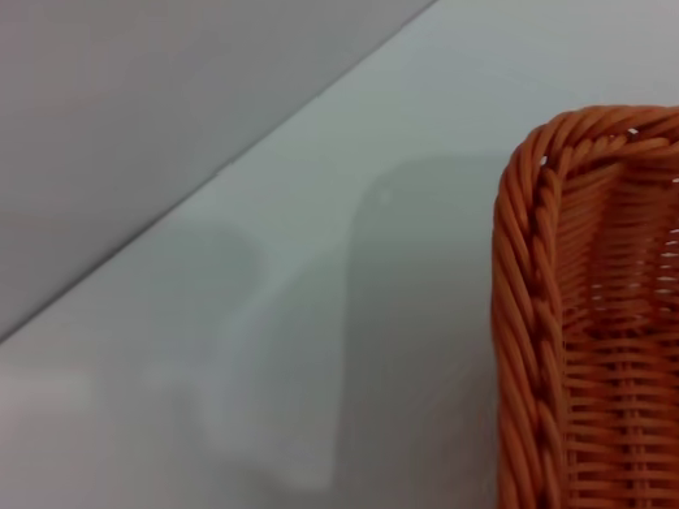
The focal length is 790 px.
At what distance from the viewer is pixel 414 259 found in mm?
294

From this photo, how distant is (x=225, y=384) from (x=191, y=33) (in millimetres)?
118

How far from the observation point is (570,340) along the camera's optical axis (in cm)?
28.0

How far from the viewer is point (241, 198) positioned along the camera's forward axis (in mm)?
297

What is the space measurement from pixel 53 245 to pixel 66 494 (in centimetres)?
8.0

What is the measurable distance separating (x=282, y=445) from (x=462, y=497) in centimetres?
6.1

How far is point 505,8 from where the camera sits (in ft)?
1.105

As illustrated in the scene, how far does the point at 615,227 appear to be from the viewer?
262 millimetres

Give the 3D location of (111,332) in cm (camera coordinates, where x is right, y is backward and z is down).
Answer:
(-8.0, -27.5, 2.7)

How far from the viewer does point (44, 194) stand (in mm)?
228

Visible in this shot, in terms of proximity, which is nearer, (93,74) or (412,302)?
(93,74)

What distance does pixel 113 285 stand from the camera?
28.1cm

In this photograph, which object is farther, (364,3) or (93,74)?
(364,3)

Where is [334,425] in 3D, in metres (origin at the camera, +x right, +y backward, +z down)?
(-0.002, -0.270, 0.058)

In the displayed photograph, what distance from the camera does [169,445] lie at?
0.263 meters

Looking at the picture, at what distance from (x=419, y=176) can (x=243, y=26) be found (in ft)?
0.318

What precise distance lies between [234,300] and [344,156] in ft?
0.234

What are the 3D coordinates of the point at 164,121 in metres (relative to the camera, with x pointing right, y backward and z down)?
(-0.055, -0.246, -0.042)

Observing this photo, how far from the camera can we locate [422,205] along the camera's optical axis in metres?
0.302

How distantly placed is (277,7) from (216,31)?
26 millimetres
